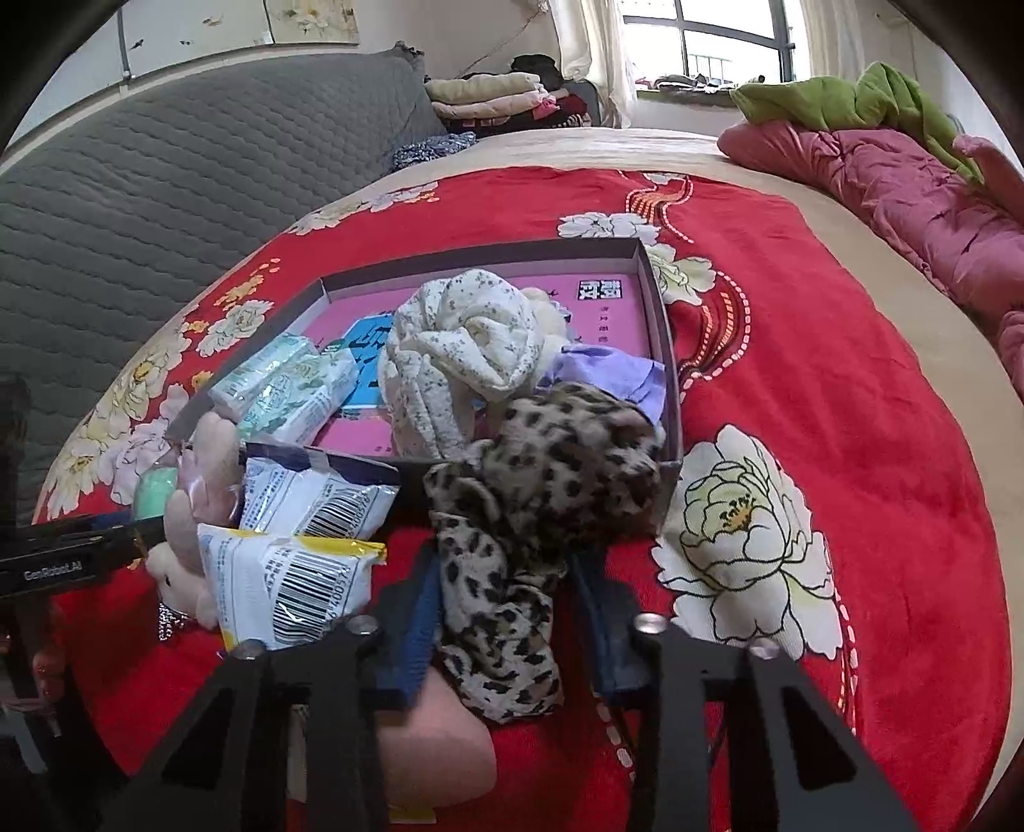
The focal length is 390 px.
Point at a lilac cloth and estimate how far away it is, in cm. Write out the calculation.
Position in the image: (608, 378)
Endpoints: (555, 360), (666, 398)
Apparent span = sqrt((666 - 555)^2 + (398 - 360)^2) = 117 px
True span ≈ 4.4 cm
Distance from the camera = focal length * true span / apparent span = 390 * 4.4 / 117 = 14.7 cm
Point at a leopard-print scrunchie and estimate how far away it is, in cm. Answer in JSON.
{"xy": [512, 544], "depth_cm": 10.4}
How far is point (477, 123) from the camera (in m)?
1.353
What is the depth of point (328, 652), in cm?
6.7
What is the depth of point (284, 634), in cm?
8.6
